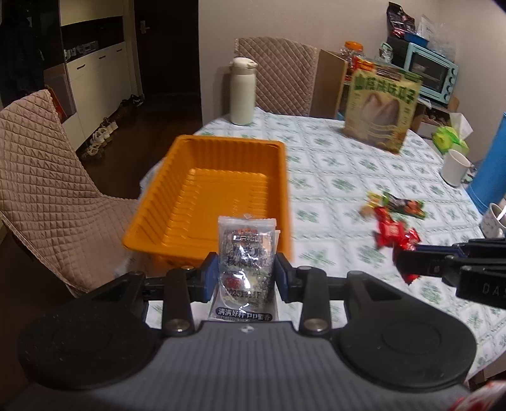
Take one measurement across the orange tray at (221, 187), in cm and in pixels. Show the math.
True size ≈ 22.0 cm
Opposite edges: (139, 203), (288, 195)
Size in the image = √((288 - 139)² + (203 - 195)²) = 149 px
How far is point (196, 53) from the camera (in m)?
2.405
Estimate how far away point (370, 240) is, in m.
0.364
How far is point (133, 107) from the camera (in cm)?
250.3
